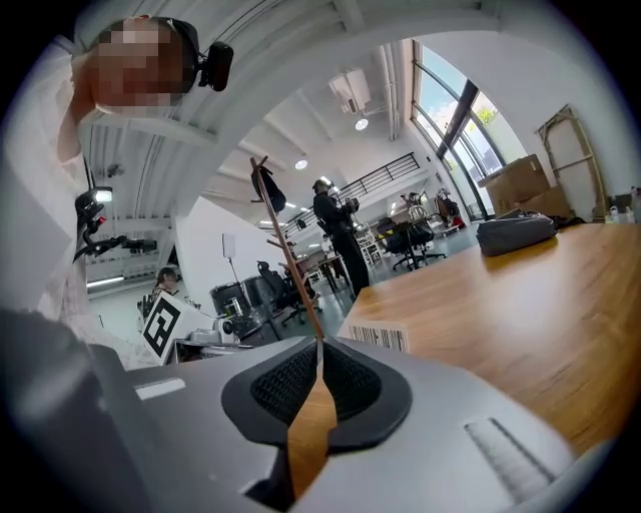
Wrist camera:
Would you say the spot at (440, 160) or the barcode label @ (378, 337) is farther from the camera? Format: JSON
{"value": "spot at (440, 160)"}

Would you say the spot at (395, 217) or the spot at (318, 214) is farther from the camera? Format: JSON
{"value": "spot at (395, 217)"}

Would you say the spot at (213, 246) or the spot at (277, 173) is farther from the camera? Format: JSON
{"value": "spot at (277, 173)"}

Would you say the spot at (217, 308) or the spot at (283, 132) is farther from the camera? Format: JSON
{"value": "spot at (283, 132)"}

